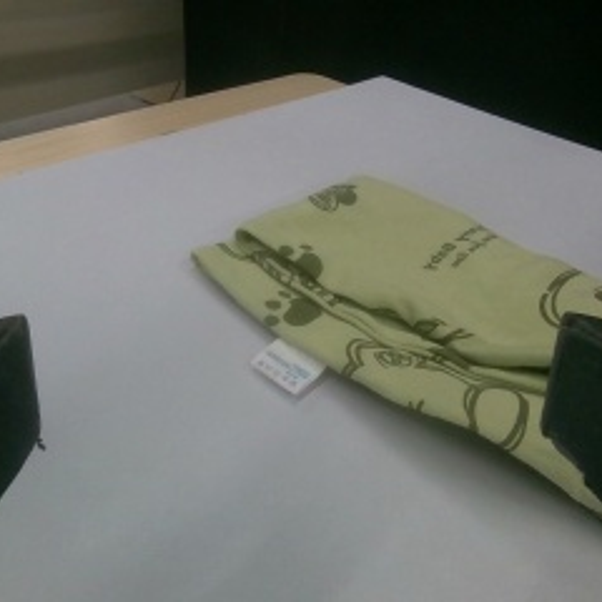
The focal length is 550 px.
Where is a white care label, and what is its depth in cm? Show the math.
Position in the image: (282, 362)
Edges: (263, 349), (313, 383)
Size in pixels = √((313 − 263)² + (383 − 349)²) = 60 px
True size ≈ 2.6 cm
Depth = focal length × true size / size in pixels = 550 × 2.6 / 60 = 23.8 cm
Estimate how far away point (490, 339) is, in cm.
22.3
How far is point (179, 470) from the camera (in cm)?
19.6
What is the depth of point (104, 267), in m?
0.284
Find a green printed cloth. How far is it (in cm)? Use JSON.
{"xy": [387, 282], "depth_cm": 26.2}
